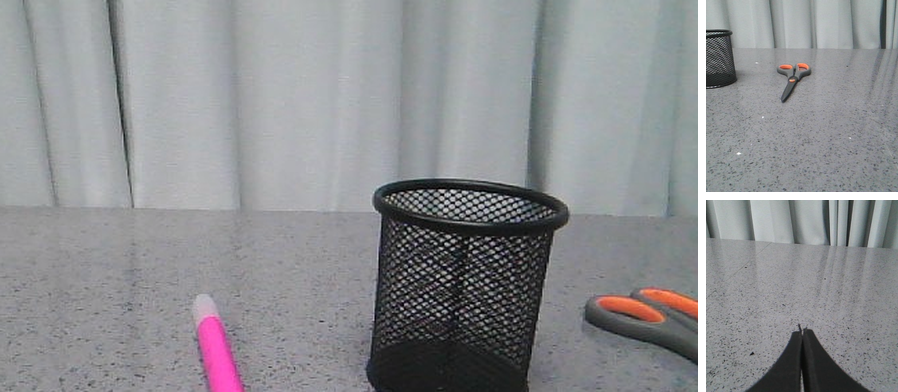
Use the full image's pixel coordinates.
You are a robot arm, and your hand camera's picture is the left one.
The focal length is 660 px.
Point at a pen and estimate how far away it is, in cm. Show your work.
Position in the image: (221, 364)
Opposite edges: (202, 365), (234, 358)
Size in the image = sqrt((234 - 202)^2 + (365 - 358)^2) = 33 px
Physical size: about 1.7 cm
Distance = focal length * physical size / size in the image = 660 * 1.7 / 33 = 34.0 cm
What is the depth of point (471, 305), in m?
0.293
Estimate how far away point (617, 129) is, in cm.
65.6
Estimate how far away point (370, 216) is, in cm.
64.8
